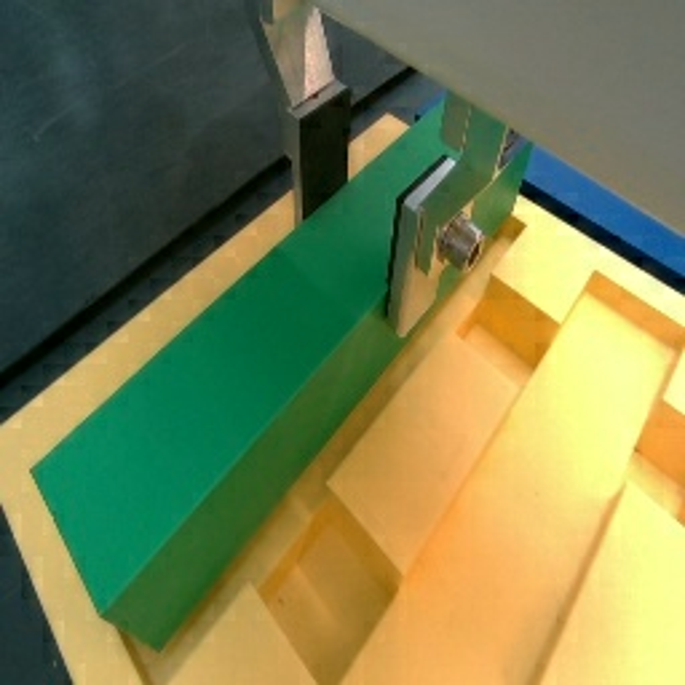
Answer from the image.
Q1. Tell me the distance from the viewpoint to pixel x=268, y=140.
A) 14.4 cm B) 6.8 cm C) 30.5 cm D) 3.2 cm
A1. C) 30.5 cm

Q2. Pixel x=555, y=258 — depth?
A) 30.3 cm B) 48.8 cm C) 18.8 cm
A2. C) 18.8 cm

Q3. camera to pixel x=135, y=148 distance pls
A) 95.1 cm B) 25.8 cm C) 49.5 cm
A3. B) 25.8 cm

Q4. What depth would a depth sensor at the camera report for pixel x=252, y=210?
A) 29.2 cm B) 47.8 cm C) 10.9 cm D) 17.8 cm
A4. A) 29.2 cm

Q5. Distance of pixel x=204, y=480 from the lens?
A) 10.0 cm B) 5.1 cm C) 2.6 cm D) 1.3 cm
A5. A) 10.0 cm

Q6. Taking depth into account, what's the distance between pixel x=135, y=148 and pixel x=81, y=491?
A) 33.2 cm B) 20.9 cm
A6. B) 20.9 cm

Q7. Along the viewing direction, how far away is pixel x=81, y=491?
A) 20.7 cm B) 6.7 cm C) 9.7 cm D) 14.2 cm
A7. C) 9.7 cm

